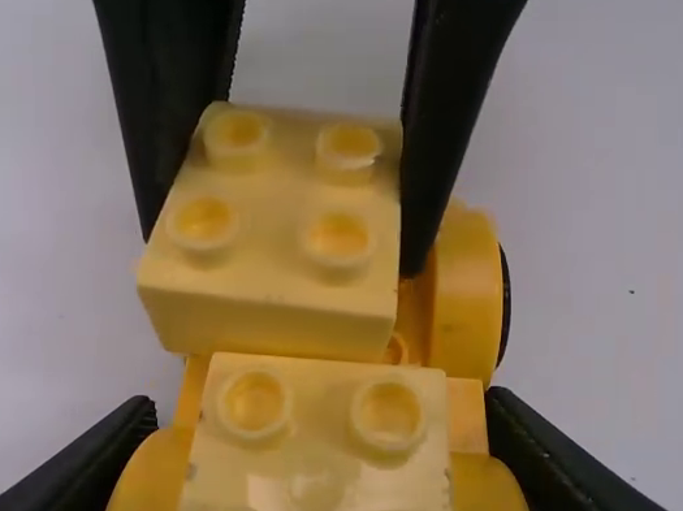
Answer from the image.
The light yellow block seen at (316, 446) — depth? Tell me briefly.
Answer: The range from the camera to the light yellow block seen at (316, 446) is 0.061 m.
